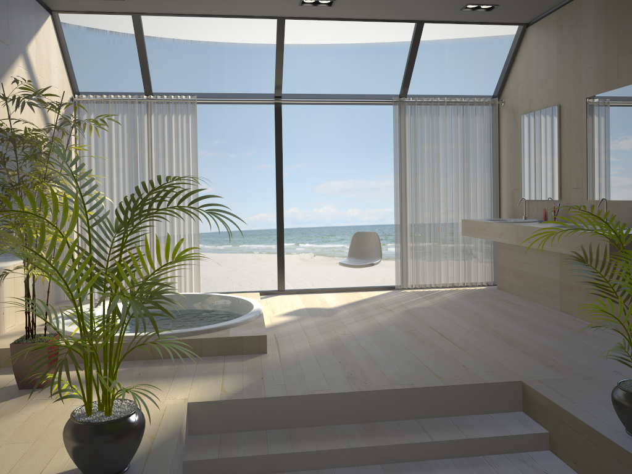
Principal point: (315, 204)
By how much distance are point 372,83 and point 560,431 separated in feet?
46.7

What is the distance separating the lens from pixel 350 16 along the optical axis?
17.0 ft

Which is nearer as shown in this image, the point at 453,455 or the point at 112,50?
the point at 453,455

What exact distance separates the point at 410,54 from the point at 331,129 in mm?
10594

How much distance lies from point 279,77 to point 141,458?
418cm

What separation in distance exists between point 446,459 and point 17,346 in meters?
2.37

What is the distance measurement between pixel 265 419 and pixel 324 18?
12.3ft

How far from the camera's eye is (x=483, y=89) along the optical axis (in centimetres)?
1570

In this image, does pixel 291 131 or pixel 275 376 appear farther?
pixel 291 131

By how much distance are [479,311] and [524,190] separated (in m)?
1.49

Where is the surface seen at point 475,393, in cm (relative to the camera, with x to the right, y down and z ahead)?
(88, 105, 302)

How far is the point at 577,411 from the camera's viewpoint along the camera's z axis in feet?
8.59

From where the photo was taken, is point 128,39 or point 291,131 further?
point 291,131

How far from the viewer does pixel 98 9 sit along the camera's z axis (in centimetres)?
489

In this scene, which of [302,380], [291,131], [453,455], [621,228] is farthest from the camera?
[291,131]

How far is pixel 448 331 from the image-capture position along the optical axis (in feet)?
13.7

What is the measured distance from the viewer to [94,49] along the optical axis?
1430cm

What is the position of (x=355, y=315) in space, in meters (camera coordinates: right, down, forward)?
(0.35, 0.98, 4.78)

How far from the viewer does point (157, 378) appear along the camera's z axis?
320 cm

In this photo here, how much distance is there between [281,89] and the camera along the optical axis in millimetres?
5768

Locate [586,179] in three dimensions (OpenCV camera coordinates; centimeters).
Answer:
(229, -21, 462)

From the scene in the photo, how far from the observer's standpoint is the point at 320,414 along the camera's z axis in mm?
2907

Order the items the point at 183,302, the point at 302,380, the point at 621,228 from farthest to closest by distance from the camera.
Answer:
1. the point at 183,302
2. the point at 302,380
3. the point at 621,228
